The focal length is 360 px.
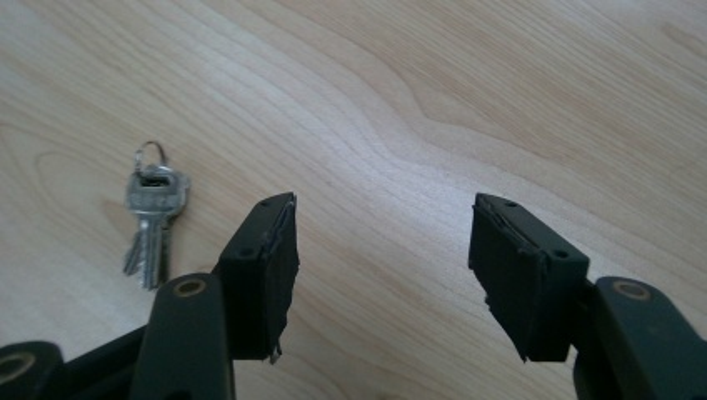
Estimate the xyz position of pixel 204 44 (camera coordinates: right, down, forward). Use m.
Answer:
(-0.075, -0.080, 0.184)

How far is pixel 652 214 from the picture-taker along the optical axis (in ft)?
0.545

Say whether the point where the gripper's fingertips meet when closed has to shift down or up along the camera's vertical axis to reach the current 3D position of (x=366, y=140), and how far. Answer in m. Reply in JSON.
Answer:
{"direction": "up", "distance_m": 0.037}

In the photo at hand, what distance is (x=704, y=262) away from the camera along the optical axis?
0.534 feet

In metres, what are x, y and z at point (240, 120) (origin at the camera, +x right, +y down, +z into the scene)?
(-0.054, -0.039, 0.177)

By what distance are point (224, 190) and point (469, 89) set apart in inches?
5.04

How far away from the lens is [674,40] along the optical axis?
17.9cm

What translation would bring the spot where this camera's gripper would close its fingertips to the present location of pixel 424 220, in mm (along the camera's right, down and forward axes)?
(24, 1, 55)

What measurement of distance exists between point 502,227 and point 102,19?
21.9 centimetres

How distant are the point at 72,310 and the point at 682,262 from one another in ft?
0.913

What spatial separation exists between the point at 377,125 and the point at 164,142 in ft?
0.342

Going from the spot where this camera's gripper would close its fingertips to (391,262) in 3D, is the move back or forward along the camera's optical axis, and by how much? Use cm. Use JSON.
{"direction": "forward", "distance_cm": 5.2}

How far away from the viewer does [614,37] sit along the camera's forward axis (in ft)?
0.590

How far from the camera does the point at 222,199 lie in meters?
0.171

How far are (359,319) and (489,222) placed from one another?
0.298 feet

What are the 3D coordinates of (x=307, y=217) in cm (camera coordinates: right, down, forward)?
(-2.1, 0.8, 16.8)

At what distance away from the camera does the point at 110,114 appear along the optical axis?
17.9cm

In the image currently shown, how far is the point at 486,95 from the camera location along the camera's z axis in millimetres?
176

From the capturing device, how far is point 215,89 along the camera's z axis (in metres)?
0.179

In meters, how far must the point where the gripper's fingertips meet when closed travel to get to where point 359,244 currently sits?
0.055

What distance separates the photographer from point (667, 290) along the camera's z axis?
0.162 m
